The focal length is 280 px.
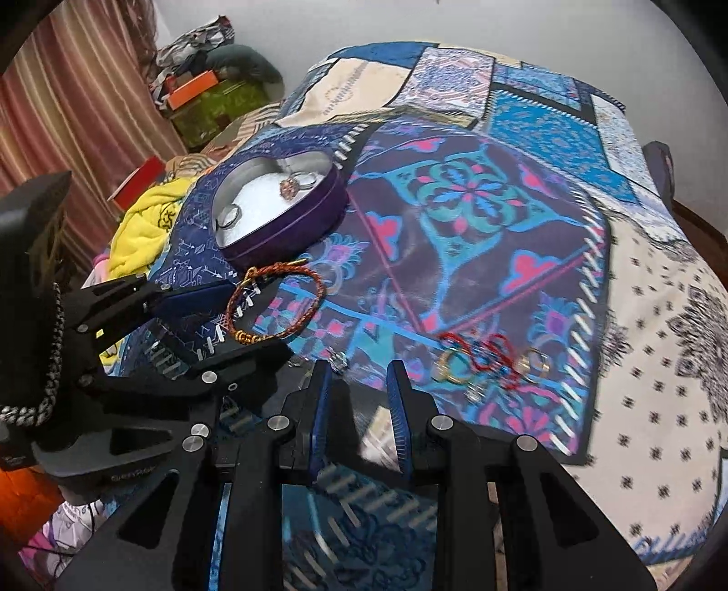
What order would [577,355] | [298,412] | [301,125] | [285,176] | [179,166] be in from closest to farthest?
[298,412]
[577,355]
[285,176]
[301,125]
[179,166]

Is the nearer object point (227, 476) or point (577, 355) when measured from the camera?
point (227, 476)

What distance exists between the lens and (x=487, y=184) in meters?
0.165

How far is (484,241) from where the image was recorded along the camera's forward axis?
5.83 inches

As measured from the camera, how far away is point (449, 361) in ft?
0.441

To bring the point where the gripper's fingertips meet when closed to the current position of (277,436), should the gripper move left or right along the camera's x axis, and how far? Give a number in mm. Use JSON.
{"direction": "left", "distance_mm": 23}

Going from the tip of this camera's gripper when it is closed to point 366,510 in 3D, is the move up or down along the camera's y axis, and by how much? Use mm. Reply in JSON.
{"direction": "down", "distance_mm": 51}

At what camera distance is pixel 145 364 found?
0.150 m

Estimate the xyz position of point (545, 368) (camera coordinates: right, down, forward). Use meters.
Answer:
(0.101, 0.036, 0.121)

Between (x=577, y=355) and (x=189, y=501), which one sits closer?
(x=189, y=501)

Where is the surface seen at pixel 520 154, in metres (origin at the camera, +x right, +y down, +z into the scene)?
(0.145, -0.128, 0.191)

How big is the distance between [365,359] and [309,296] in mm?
51

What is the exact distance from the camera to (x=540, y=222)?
0.463 feet

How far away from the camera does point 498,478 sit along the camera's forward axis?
0.061 metres

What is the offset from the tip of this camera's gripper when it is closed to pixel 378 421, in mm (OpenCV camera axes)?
(10, 20, -7)

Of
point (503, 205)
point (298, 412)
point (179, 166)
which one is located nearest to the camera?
point (298, 412)

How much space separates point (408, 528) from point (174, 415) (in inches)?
4.24

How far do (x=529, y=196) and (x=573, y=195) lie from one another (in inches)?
2.00

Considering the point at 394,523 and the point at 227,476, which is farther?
the point at 394,523

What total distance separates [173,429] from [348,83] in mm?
609

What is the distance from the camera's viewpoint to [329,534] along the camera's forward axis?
8.7 cm

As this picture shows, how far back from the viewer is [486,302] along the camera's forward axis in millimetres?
142

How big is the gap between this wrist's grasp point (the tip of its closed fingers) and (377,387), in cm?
1.2

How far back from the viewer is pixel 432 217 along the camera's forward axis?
0.162 metres

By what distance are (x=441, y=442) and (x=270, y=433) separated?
0.158 ft

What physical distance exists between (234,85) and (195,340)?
1.660m

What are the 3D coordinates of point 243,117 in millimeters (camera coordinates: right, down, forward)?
(-457, -750, 906)
